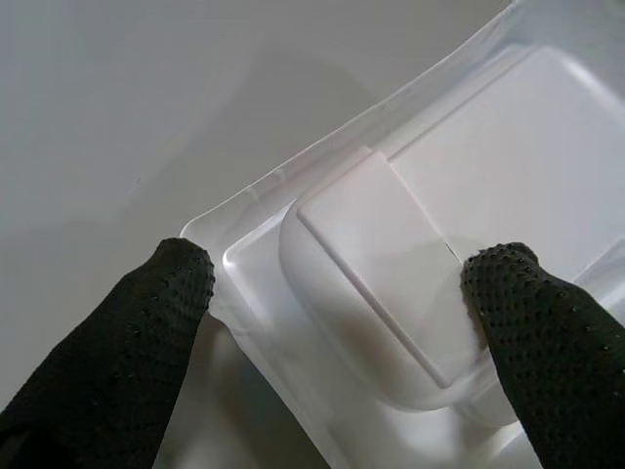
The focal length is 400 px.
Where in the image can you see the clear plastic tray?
[420,284]

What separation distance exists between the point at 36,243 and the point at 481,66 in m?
0.14

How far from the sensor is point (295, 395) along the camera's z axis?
0.10 meters

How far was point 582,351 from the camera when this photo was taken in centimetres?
6.1

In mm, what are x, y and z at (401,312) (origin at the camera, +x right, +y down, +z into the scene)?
(21, 18, 88)

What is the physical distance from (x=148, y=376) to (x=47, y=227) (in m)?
0.08

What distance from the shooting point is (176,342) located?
0.08 metres

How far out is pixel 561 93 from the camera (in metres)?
0.11

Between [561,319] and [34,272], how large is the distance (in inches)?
5.21

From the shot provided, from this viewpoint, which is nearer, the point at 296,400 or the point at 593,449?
the point at 593,449

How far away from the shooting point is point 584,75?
11.6 cm

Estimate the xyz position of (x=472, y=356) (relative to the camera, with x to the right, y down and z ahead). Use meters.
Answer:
(0.038, 0.029, 0.090)

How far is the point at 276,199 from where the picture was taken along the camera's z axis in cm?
12.5

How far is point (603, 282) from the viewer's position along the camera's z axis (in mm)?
105

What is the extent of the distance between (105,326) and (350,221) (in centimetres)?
5.4

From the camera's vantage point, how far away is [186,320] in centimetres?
8.2

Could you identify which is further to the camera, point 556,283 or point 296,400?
point 296,400

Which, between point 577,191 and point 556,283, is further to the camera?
point 577,191
